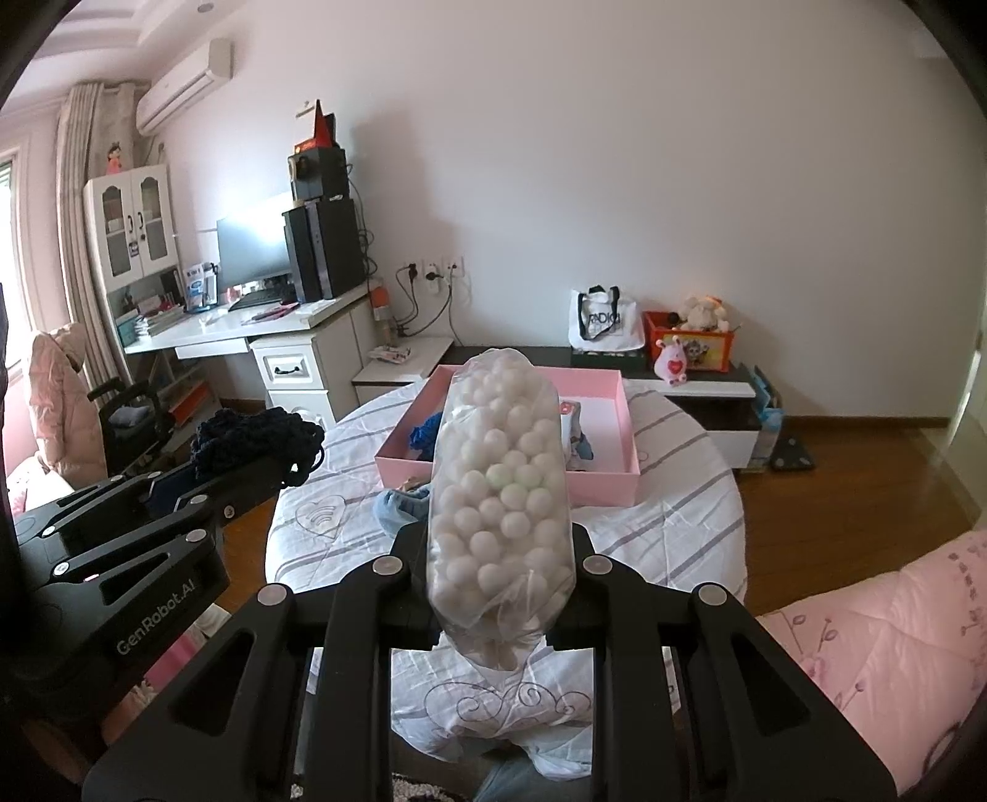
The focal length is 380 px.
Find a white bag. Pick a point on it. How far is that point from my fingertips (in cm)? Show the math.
Where the fingertips would meet: at (491, 502), depth ≈ 12.9 cm
White bag: at (604, 321), depth ≈ 138.7 cm
Forward = object depth - fingertip depth = 138.7 - 12.9 = 125.8 cm
Right of the fingertips ≈ 44.1 cm
Down from the fingertips ≈ -32.4 cm
Straight-line distance = √(forward² + right² + down²) = √(125.8² + 44.1² + (-32.4)²) = 137.2 cm
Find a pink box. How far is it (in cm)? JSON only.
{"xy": [611, 485], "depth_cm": 36.8}
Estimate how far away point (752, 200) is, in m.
1.137
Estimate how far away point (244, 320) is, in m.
1.303
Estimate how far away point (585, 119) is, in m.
1.141
